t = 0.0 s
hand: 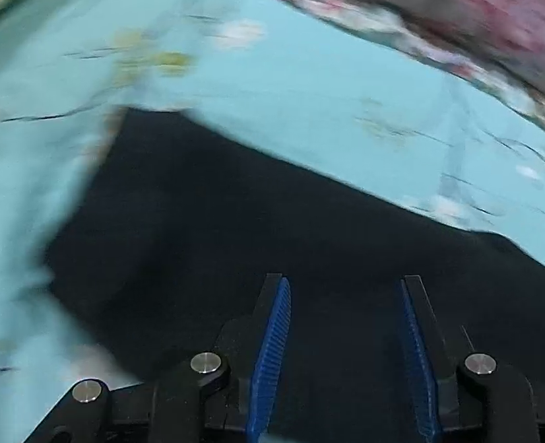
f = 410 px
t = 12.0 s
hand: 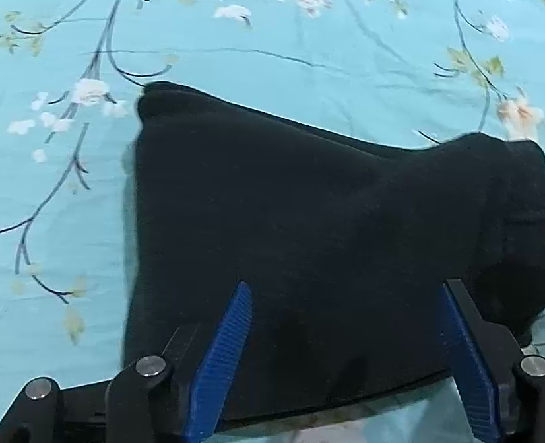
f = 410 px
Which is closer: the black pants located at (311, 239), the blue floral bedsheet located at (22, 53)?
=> black pants
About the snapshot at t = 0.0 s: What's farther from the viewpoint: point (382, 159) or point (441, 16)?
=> point (441, 16)
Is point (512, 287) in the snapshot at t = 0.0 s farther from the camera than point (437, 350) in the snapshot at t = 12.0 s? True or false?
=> true
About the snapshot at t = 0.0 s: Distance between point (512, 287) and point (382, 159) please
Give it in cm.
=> 13.0
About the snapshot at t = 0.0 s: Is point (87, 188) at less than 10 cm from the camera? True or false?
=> false
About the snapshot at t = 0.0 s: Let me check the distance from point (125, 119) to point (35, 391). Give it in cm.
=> 15.9
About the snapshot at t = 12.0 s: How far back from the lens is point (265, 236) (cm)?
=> 18.2
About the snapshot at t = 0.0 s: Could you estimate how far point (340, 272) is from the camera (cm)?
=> 21.6
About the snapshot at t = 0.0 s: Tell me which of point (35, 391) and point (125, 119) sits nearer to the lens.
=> point (35, 391)
